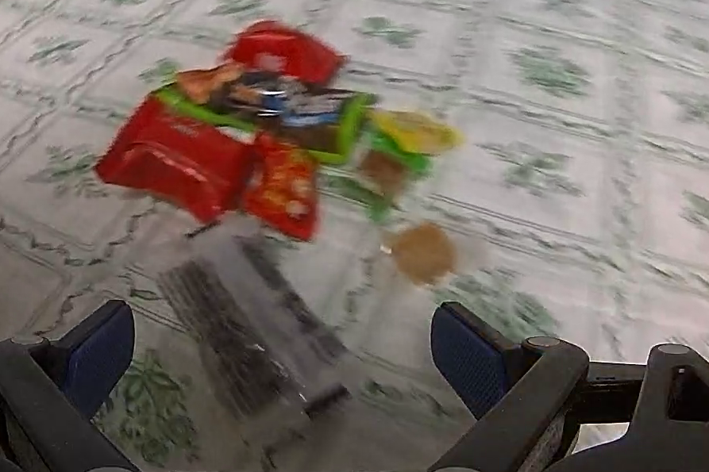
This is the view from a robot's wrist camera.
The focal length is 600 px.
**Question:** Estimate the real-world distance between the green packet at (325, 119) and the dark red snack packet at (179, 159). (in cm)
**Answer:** 7.1 centimetres

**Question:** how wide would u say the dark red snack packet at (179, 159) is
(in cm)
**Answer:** 3.6 centimetres

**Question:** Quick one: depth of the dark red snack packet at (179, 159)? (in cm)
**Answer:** 24.2 centimetres

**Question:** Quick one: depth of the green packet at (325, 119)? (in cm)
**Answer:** 27.2 centimetres

